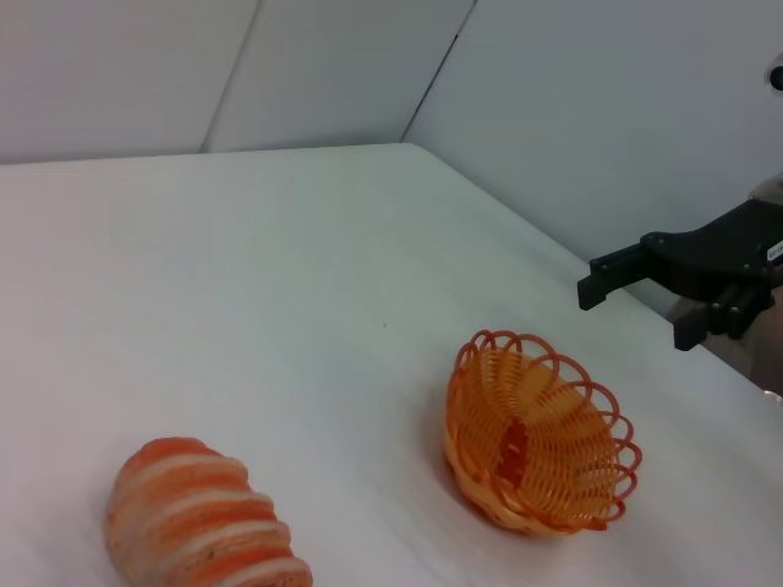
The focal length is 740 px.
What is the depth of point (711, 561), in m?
0.504
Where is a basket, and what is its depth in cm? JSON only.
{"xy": [575, 440], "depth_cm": 49.2}
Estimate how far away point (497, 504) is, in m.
0.396
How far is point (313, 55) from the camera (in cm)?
68.1
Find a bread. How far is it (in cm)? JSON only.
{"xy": [202, 519], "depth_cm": 27.7}
